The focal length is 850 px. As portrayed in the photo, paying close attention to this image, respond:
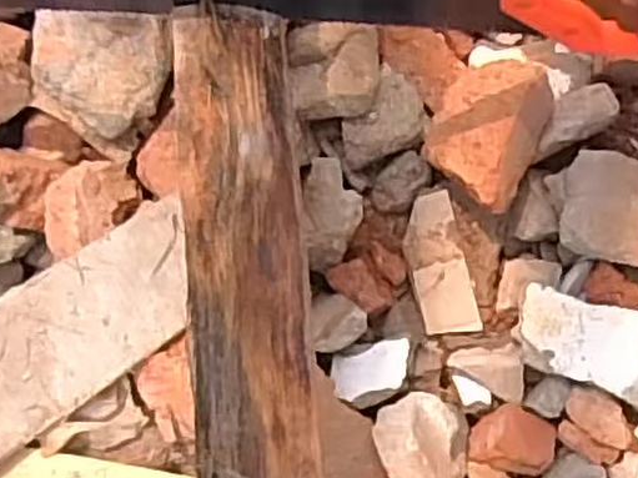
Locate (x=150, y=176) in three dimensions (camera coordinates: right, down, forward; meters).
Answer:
(-0.112, -0.042, 0.582)

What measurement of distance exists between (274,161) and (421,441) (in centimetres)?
20.3

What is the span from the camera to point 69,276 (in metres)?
0.555

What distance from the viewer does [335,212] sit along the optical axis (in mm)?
592

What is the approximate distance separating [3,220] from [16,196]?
0.066ft

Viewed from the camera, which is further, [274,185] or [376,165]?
[376,165]

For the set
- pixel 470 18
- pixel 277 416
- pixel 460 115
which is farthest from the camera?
pixel 460 115

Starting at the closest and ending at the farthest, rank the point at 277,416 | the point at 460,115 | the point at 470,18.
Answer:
the point at 277,416
the point at 470,18
the point at 460,115

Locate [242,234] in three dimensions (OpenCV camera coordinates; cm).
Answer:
(-4.0, -0.2, 45.2)

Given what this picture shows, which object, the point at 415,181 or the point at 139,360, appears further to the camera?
the point at 415,181

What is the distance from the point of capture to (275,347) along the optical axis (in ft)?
1.425

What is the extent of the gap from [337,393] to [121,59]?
269 millimetres

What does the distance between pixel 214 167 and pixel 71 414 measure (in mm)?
202

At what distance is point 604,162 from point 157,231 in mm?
306

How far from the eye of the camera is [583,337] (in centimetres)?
57.0

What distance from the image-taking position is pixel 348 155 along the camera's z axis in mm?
620

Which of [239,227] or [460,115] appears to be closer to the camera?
[239,227]

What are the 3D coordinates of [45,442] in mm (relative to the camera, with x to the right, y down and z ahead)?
(-172, 129, 548)

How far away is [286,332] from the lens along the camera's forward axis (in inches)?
17.23

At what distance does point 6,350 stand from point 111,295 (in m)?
0.071

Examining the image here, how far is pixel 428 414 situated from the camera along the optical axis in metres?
0.552

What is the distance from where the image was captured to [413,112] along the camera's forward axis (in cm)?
60.9

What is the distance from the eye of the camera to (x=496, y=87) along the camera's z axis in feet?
1.880
